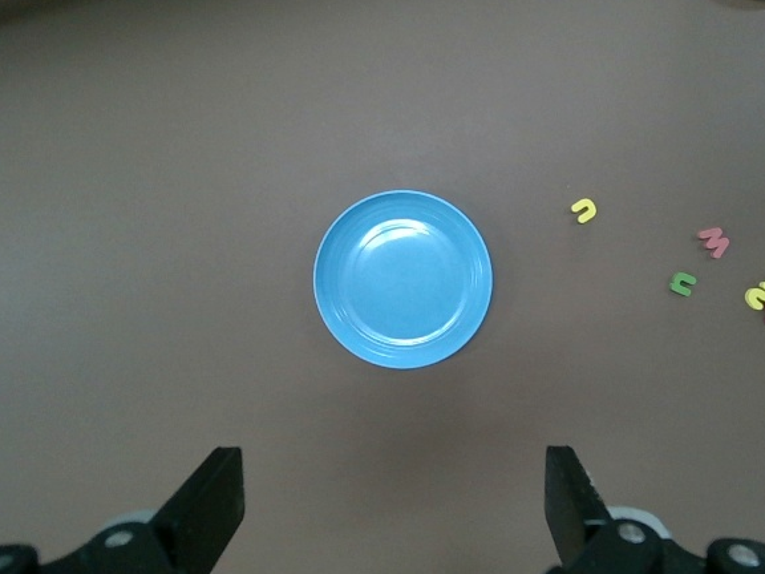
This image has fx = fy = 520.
> How far would the fingers have to move in a straight line to touch the blue plate near (401, 265)?
0.426 metres
